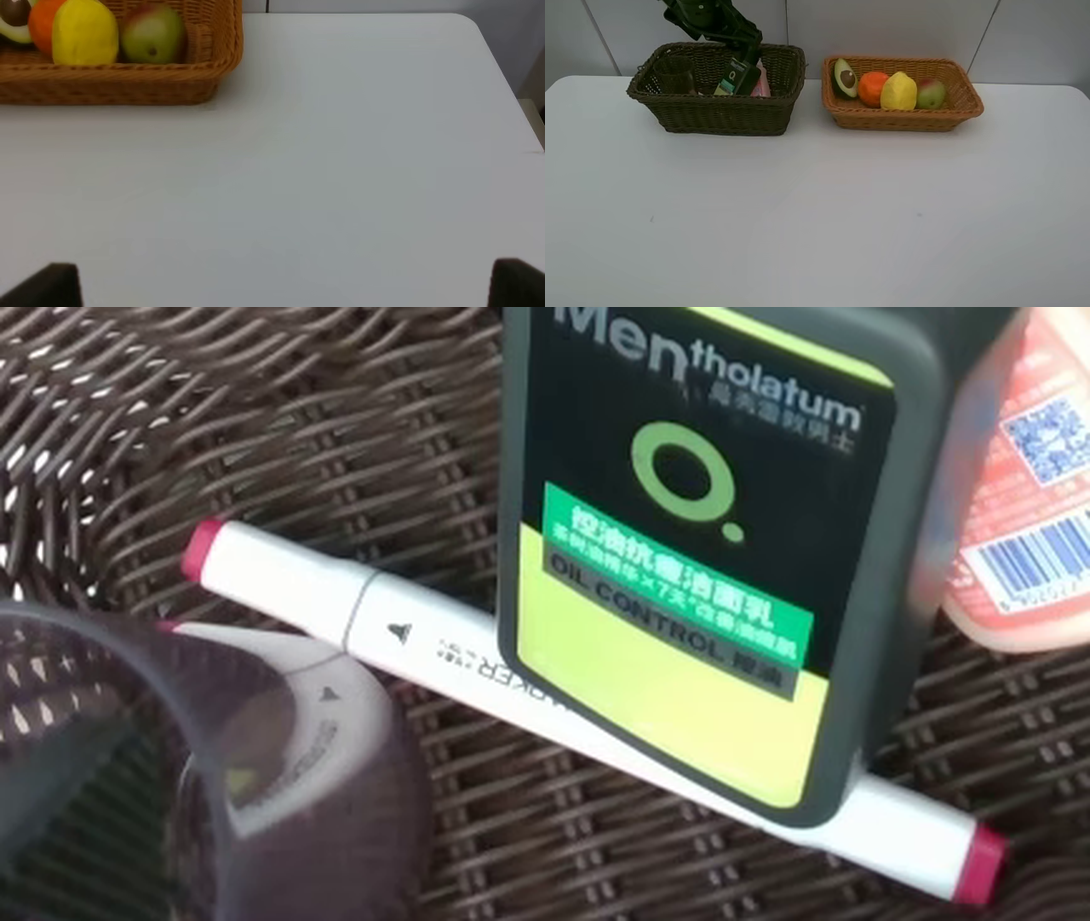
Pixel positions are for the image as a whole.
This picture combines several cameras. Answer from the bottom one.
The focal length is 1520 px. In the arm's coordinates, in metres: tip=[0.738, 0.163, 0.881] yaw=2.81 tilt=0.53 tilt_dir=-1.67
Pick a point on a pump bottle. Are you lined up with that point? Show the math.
Pump bottle: at (729, 454)
Going straight down, the gripper lands at: (722, 670)
Error right in the picture ≈ 0.004 m
Error up in the picture ≈ 0.030 m
Picture right, in the arm's axes = (cos(yaw), sin(yaw)) = (cos(2.81), sin(2.81)) = (-0.946, 0.326)
Picture up, in the arm's axes = (-sin(yaw), cos(yaw)) = (-0.326, -0.946)
Move = error right · picture right + error up · picture up = 0.004 · (-0.946, 0.326) + 0.030 · (-0.326, -0.946) = (-0.014, -0.027) m
Goal = tip + move = (0.738, 0.163) + (-0.014, -0.027) = (0.724, 0.136) m
Length of the move = √((-0.014)² + (-0.027)²) = 0.030 m
Lined up (within 0.02 m)? 0.030 ≥ 0.02, so no
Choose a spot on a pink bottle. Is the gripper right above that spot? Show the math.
Pink bottle: at (1084, 454)
Going straight down, the gripper lands at: (722, 670)
Error right in the picture ≈ 0.052 m
Error up in the picture ≈ 0.031 m
Picture right, in the arm's axes = (cos(yaw), sin(yaw)) = (cos(2.81), sin(2.81)) = (-0.946, 0.326)
Picture up, in the arm's axes = (-sin(yaw), cos(yaw)) = (-0.326, -0.946)
Move = error right · picture right + error up · picture up = 0.052 · (-0.946, 0.326) + 0.031 · (-0.326, -0.946) = (-0.059, -0.012) m
Goal = tip + move = (0.738, 0.163) + (-0.059, -0.012) = (0.679, 0.151) m
Length of the move = √((-0.059)² + (-0.012)²) = 0.060 m
Lined up (within 0.02 m)? 0.060 ≥ 0.02, so no
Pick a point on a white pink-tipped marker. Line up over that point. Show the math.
White pink-tipped marker: at (417, 632)
Going straight down, the gripper lands at: (722, 670)
Error right in the picture ≈ -0.056 m
Error up in the picture ≈ 0.003 m
Picture right, in the arm's axes = (cos(yaw), sin(yaw)) = (cos(2.81), sin(2.81)) = (-0.946, 0.326)
Picture up, in the arm's axes = (-sin(yaw), cos(yaw)) = (-0.326, -0.946)
Move = error right · picture right + error up · picture up = -0.056 · (-0.946, 0.326) + 0.003 · (-0.326, -0.946) = (0.052, -0.021) m
Goal = tip + move = (0.738, 0.163) + (0.052, -0.021) = (0.790, 0.142) m
Length of the move = √(0.052² + (-0.021)²) = 0.056 m
Lined up to begin with (within 0.02 m)? 0.056 ≥ 0.02, so no
